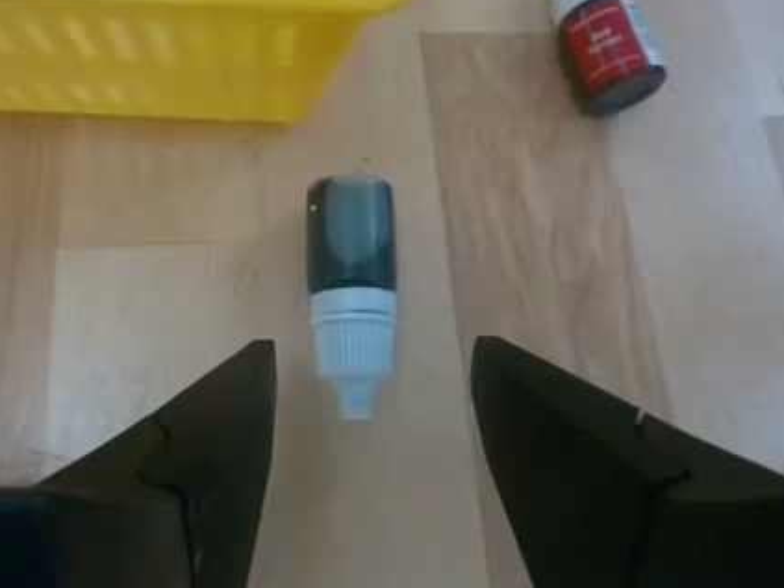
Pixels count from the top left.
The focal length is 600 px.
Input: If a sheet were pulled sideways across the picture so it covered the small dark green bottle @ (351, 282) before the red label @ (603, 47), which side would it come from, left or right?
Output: left
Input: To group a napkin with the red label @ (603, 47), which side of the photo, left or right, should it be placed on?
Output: right
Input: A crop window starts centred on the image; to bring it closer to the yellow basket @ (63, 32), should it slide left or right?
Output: left
